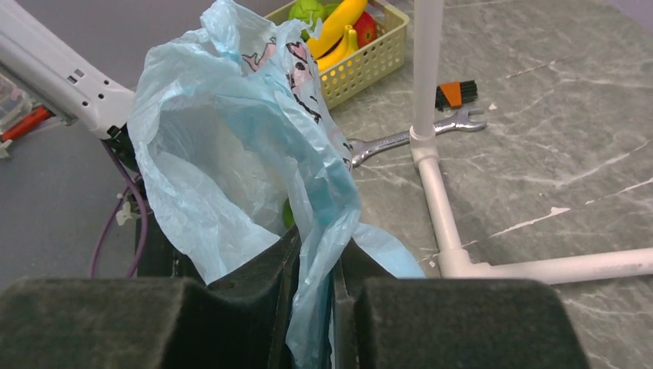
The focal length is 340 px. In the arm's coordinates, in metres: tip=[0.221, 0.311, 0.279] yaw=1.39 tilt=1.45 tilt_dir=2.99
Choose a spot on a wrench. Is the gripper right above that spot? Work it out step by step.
Wrench: at (457, 122)
Where the gripper would land: (375, 329)
Offset right in the image ≈ 0.136 m
Offset up in the image ≈ 0.273 m
Image right, in the arm's axes = (cos(yaw), sin(yaw)) = (cos(1.39), sin(1.39)) = (0.180, 0.984)
Image up, in the arm's axes = (-sin(yaw), cos(yaw)) = (-0.984, 0.180)
Move = offset right * image right + offset up * image up = 0.136 * (0.180, 0.984) + 0.273 * (-0.984, 0.180) = (-0.244, 0.183) m
Target = tip + move = (0.221, 0.311) + (-0.244, 0.183) = (-0.023, 0.494) m
Length of the move = sqrt((-0.244)^2 + 0.183^2) = 0.305 m
Lined up (within 0.02 m)? 0.305 >= 0.02, so no
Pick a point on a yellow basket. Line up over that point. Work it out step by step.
Yellow basket: at (380, 58)
Where the gripper would land: (375, 329)
Offset right in the image ≈ 0.036 m
Offset up in the image ≈ 0.390 m
Image right, in the arm's axes = (cos(yaw), sin(yaw)) = (cos(1.39), sin(1.39)) = (0.180, 0.984)
Image up, in the arm's axes = (-sin(yaw), cos(yaw)) = (-0.984, 0.180)
Move = offset right * image right + offset up * image up = 0.036 * (0.180, 0.984) + 0.390 * (-0.984, 0.180) = (-0.377, 0.106) m
Target = tip + move = (0.221, 0.311) + (-0.377, 0.106) = (-0.156, 0.417) m
Length of the move = sqrt((-0.377)^2 + 0.106^2) = 0.392 m
Already lined up (within 0.02 m)? 0.392 >= 0.02, so no
